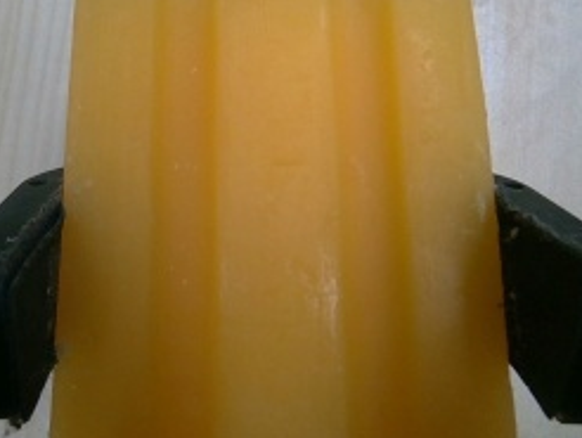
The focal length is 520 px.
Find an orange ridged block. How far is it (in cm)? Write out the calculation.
Position in the image: (282, 313)
Opposite edges: (67, 209), (493, 209)
Apparent size = 493 - 67 = 426 px
True size ≈ 6.6 cm
Distance = focal length * true size / apparent size = 520 * 6.6 / 426 = 8.1 cm
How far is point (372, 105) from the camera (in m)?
0.080
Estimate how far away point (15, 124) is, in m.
0.190
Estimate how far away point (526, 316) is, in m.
0.076
